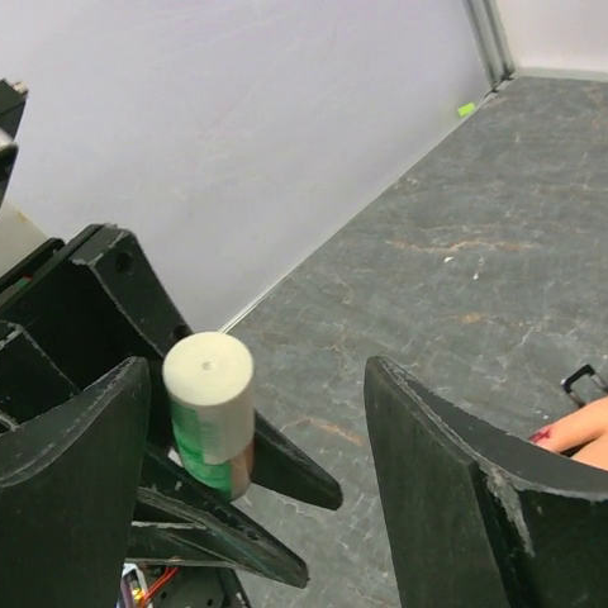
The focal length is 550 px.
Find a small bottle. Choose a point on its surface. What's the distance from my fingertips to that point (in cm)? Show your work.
Where the fingertips would meet: at (257, 367), depth ≈ 15.0 cm
Small bottle: at (208, 366), depth ≈ 14.2 cm
Ahead = object depth − fingertip depth = 14.2 − 15.0 = -0.8 cm
Right of the fingertips ≈ -1.3 cm
Down from the fingertips ≈ -0.1 cm
Straight-line distance = √(ahead² + right² + down²) = √((-0.8)² + (-1.3)² + (-0.1)²) = 1.5 cm
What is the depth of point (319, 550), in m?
0.47
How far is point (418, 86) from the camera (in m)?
0.82
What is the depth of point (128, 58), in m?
0.64
